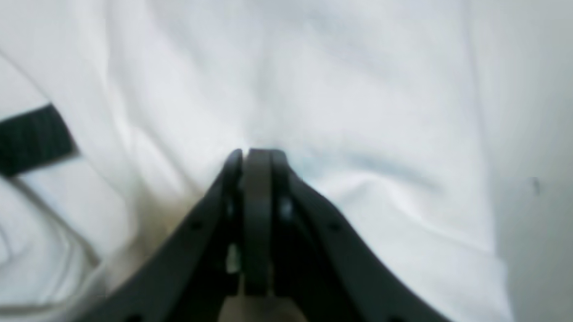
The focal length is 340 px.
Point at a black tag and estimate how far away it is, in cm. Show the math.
Location: (13, 139)
Edges: (4, 119), (19, 174)
Size in the image = √((19 − 4)² + (174 − 119)²) = 57 px
Actual size ≈ 2.4 cm
Depth = focal length × actual size / size in the image = 340 × 2.4 / 57 = 14.3 cm
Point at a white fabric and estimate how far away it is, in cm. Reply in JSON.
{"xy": [337, 90], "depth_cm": 13.2}
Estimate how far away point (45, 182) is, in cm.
15.3
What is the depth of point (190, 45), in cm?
14.1
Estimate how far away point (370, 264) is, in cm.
7.2
